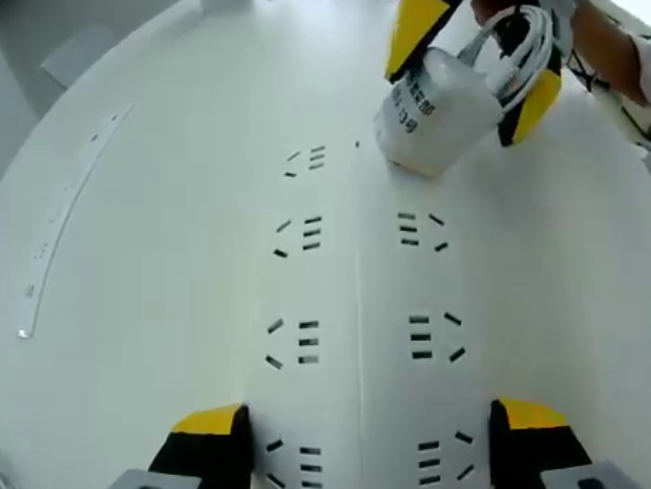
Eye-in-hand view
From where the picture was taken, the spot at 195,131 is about 9.3 inches away.
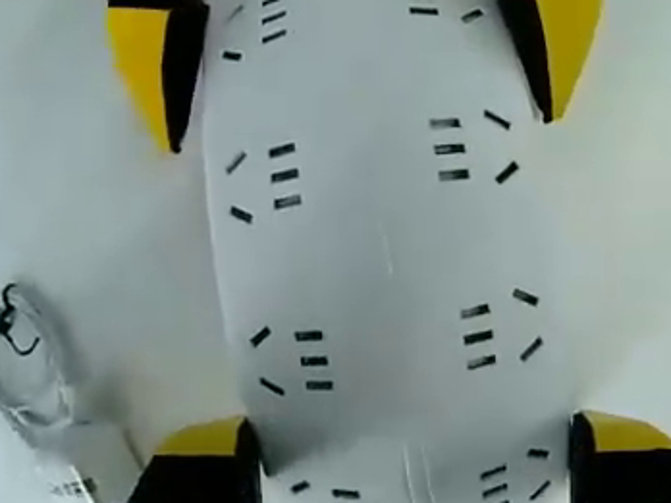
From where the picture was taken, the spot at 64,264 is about 5.8 inches away.
